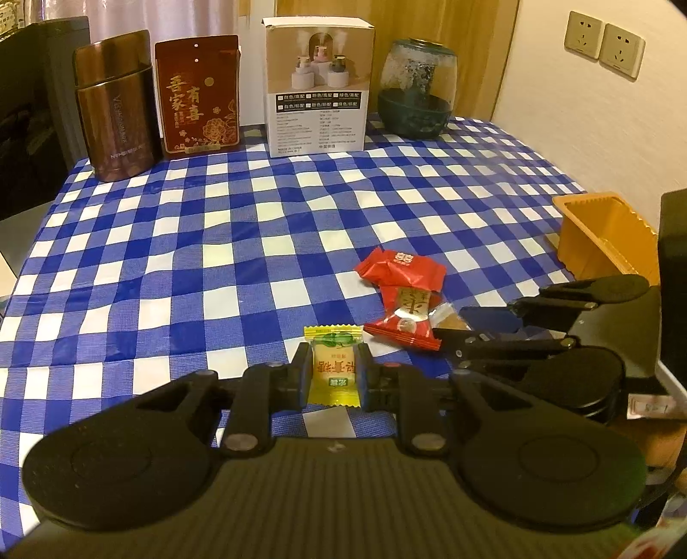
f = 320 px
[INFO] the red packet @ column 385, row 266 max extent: 6.9 cm
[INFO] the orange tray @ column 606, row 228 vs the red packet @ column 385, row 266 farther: The orange tray
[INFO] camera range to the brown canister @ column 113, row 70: 26.4 cm
